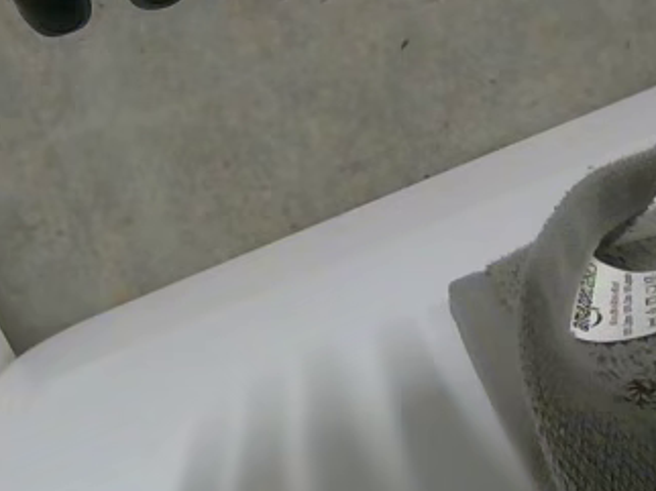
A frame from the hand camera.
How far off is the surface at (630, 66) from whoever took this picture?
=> 0.595 m.
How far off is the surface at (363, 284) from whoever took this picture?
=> 0.433 m.
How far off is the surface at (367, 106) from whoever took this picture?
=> 0.595 m.
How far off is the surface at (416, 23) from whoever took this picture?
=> 0.584 m.
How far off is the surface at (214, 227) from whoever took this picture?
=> 0.611 m.
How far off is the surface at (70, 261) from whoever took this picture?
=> 0.613 m.
